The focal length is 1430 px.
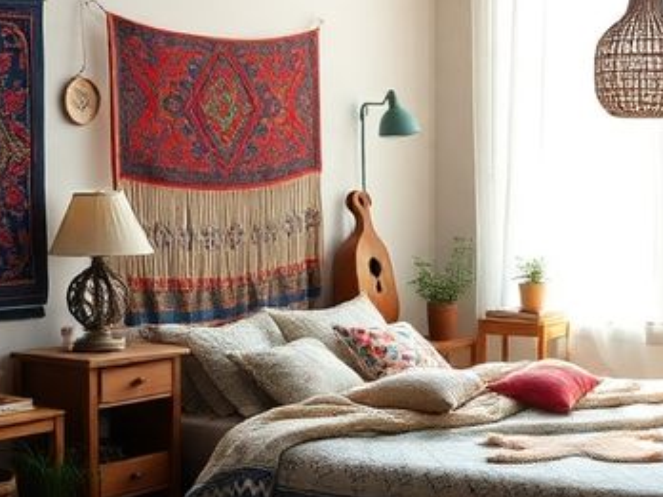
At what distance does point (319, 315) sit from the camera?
5763 millimetres

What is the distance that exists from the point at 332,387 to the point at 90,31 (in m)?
1.58

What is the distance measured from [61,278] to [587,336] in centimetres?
250

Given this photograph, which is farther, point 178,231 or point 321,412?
point 178,231

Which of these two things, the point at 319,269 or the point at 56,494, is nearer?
the point at 56,494

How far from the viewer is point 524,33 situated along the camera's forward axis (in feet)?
21.8

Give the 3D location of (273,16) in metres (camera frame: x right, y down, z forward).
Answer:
(-0.24, -0.98, 6.13)

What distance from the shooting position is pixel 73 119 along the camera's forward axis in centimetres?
531

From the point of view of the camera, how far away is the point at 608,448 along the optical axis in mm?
4133

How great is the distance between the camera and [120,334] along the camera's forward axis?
515 centimetres

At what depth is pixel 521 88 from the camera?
665 cm

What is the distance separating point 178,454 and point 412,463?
1395 millimetres

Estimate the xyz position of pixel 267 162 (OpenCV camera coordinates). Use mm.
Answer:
(-262, -358, 6064)

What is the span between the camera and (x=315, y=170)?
6317 mm

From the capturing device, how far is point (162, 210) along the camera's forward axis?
18.5ft

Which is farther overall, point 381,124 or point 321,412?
point 381,124

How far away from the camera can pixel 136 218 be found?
540 cm

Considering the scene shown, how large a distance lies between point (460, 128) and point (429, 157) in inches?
8.5

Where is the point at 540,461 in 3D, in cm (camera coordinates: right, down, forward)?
(59, 61, 401)

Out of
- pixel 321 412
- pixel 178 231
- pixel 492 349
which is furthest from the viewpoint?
pixel 492 349

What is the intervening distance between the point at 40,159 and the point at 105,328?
0.65m

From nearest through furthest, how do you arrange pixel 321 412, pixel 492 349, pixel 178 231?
pixel 321 412 → pixel 178 231 → pixel 492 349

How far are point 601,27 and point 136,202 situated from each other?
7.53 feet
